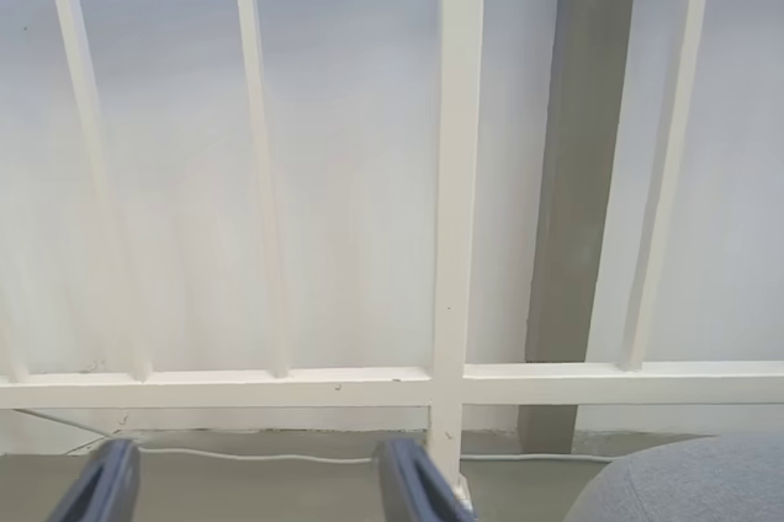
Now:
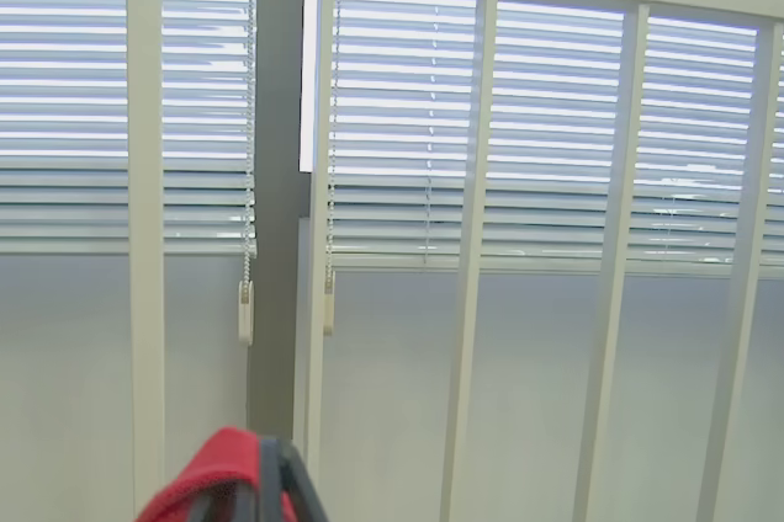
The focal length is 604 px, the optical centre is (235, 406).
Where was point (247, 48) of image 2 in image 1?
out of view
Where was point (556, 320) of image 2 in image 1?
out of view
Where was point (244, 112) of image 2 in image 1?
out of view
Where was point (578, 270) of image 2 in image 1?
out of view
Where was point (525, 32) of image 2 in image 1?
out of view
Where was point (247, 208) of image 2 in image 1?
out of view
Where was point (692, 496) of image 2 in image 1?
out of view
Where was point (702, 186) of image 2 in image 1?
out of view
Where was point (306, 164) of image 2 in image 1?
out of view
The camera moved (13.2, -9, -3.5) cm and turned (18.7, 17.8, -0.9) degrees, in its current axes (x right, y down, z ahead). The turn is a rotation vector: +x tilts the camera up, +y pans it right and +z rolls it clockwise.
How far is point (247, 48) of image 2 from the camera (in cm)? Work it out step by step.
Match in image 1: out of view, so can't triangulate
Estimated depth ≈ 73.0 cm
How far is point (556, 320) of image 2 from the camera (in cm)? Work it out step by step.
Match in image 1: out of view, so can't triangulate
Estimated depth ≈ 83.2 cm
